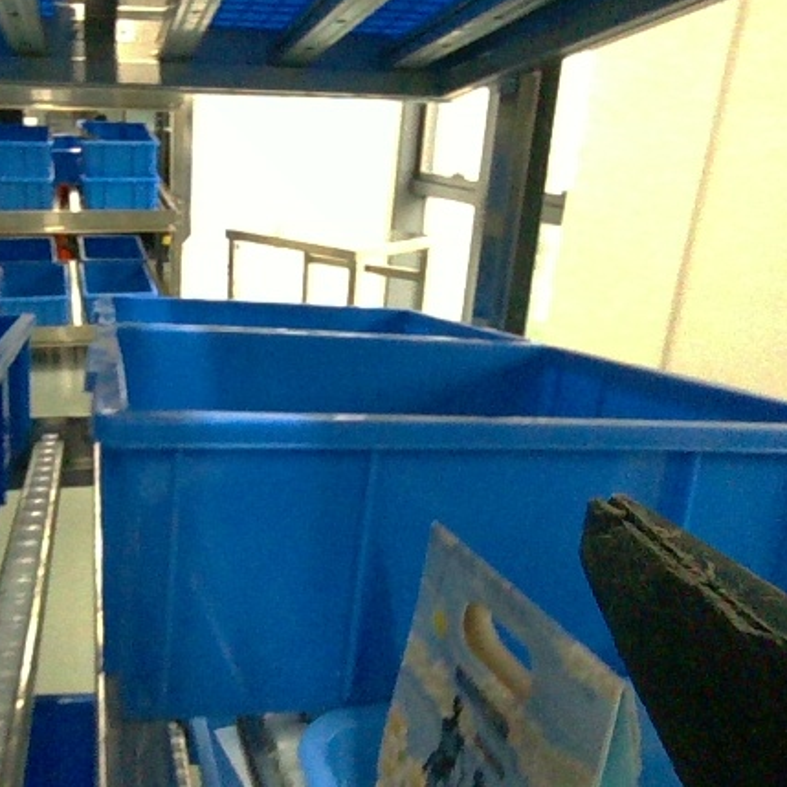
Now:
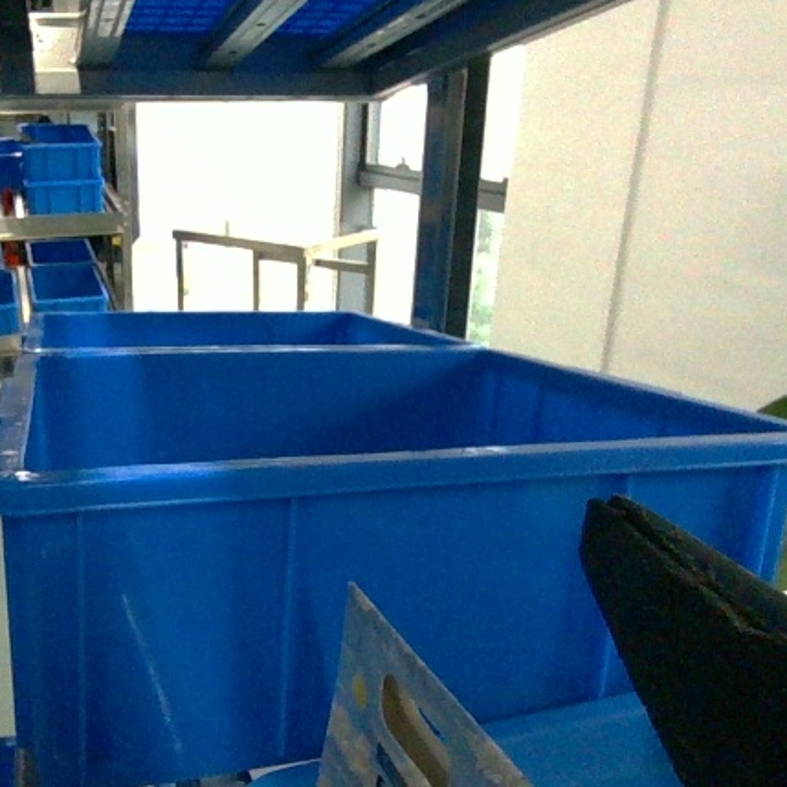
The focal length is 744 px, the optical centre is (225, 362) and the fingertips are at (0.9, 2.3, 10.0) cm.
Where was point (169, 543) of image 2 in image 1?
[256, 487]
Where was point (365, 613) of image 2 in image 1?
[449, 549]
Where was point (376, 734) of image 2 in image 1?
[456, 658]
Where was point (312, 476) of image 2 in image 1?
[392, 431]
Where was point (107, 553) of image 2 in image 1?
[198, 492]
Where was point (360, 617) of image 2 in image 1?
[443, 553]
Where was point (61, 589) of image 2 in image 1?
[156, 523]
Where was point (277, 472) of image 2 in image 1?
[360, 425]
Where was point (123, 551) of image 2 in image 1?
[213, 491]
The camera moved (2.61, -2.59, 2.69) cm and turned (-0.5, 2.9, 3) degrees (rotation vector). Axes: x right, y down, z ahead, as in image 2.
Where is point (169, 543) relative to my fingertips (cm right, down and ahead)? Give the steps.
Match in image 1: (256, 487)
Lens distortion: small
With the camera's turn undone = (256, 487) rotated by (0.5, -2.9, -3) degrees = (225, 479)
Parallax in y = 479 - 543 = -64 px
Pixels from centre = 479 - 362 = 117 px
Depth = (focal length * move down - pixels from centre * move ahead) / parallax = (744 * (-2.59) - 117 * 2.69) / (-64) = (-1926.96 - 314.73) / (-64) = -2241.69 / (-64) = 35.0 cm
Right of the camera = (x - centre x) * depth / focal length = (169 - 225) * 35.0 / 744 = -2.6 cm
Down from the camera = (y - centre y) * depth / focal length = (543 - 362) * 35.0 / 744 = 8.5 cm
Offset = (right, down, depth) - fingertips = (-2.6, 8.5, 35.0) - (0.9, 2.3, 10.0) = (-3.5, 6.2, 25.0) cm
Between the fingers? no
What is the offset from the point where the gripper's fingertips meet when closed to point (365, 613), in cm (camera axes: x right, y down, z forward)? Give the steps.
Match in image 1: (449, 549)
Lens distortion: small
With the camera's turn undone = (449, 549) rotated by (0.5, -2.9, -3) degrees = (417, 529)
Parallax in y = 529 - 613 = -84 px
Pixels from centre = 529 - 362 = 167 px
Depth = (focal length * move down - pixels from centre * move ahead) / parallax = (744 * (-2.59) - 167 * 2.69) / (-84) = (-1926.96 - 449.23) / (-84) = -2376.19 / (-84) = 28.3 cm
Right of the camera ≈ 5.4 cm
Down from the camera ≈ 9.7 cm
Offset = (right, down, depth) - fingertips = (5.4, 9.7, 28.3) - (0.9, 2.3, 10.0) = (4.5, 7.4, 18.3) cm
Between the fingers? no
